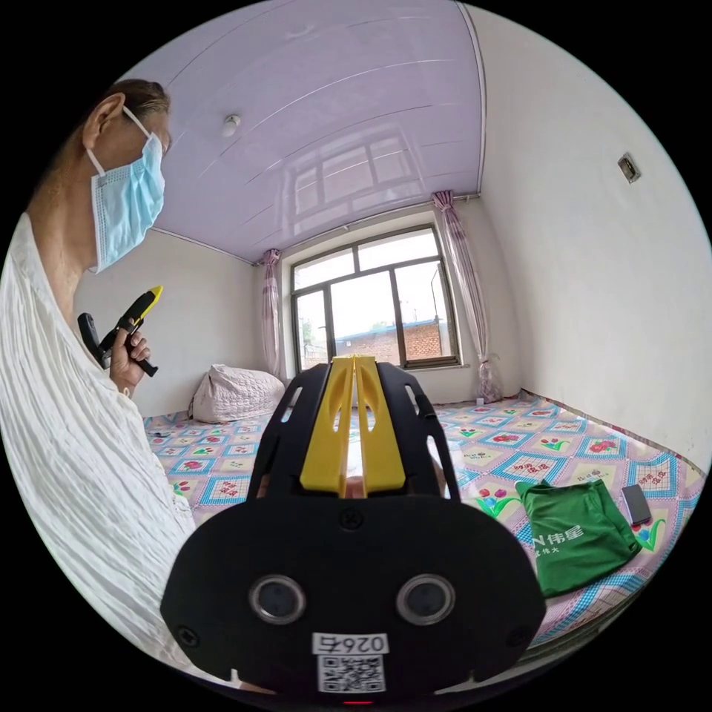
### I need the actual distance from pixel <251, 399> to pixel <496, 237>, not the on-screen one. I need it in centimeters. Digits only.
380.4

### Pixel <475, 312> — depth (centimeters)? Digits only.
206.4

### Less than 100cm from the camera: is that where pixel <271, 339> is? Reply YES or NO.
NO

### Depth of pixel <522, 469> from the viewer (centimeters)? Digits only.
67.9

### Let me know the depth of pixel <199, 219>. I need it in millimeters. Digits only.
1950

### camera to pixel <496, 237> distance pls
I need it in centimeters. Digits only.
200.6

